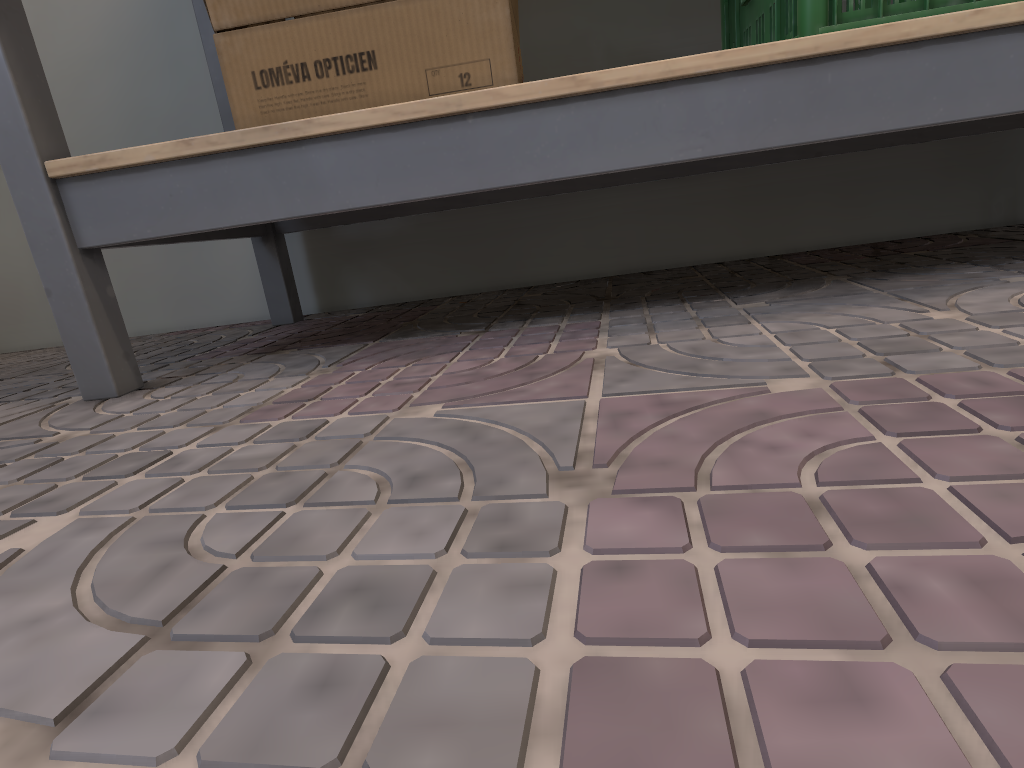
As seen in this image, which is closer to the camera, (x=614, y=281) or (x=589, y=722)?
(x=589, y=722)

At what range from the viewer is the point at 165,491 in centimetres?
35.5

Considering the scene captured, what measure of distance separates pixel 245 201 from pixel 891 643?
2.006 feet

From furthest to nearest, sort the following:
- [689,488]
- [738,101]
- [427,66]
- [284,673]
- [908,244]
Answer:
[908,244] > [427,66] > [738,101] > [689,488] > [284,673]

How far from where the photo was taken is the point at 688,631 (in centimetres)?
18.0

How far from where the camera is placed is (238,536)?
283 mm

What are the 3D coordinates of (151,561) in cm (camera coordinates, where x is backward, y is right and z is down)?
(-27.0, -16.8, 8.3)

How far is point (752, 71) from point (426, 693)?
21.93 inches

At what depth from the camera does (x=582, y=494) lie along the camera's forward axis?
0.923 feet

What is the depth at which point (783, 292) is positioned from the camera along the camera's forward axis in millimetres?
713

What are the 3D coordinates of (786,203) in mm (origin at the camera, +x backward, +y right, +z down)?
(-1064, 504, -331)

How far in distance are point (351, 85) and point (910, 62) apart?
1.782 feet

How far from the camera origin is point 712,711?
152mm

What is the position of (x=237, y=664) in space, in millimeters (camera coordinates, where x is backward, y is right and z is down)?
(-194, -92, 94)

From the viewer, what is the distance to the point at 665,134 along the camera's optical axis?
533 mm

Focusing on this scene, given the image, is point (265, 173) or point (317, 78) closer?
point (265, 173)

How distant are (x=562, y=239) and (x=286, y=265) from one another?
20.26 inches

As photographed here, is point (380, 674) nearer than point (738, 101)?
Yes

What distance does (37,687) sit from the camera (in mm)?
196

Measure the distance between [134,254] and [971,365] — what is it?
4.446ft

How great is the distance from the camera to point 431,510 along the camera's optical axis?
0.925ft

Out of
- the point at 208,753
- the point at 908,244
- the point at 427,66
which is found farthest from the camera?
the point at 908,244

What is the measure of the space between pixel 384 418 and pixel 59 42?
1.180 meters
